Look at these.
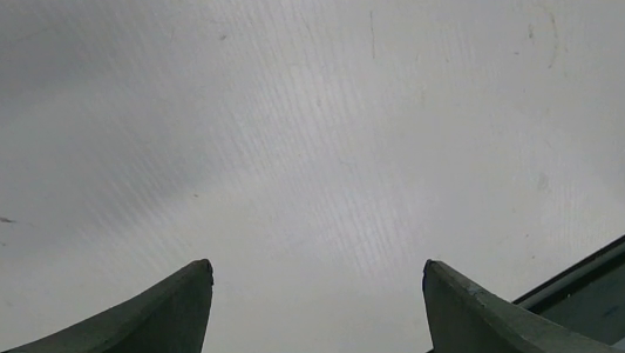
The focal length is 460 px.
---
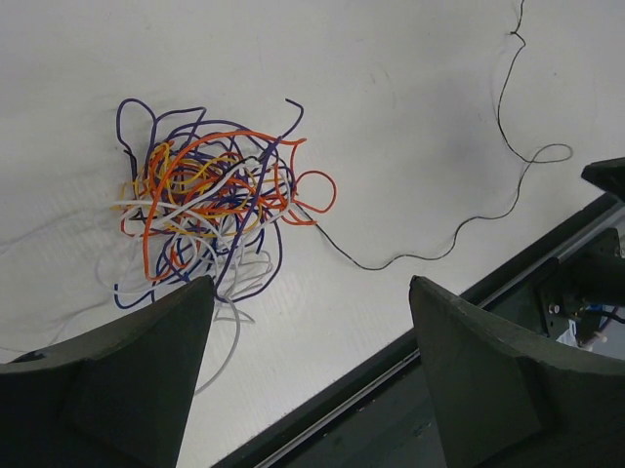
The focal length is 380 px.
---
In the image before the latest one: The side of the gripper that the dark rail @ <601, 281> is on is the right.
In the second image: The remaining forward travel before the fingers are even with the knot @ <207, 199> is 3.8 inches.
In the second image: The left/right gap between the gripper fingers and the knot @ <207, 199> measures 2.7 inches to the left.
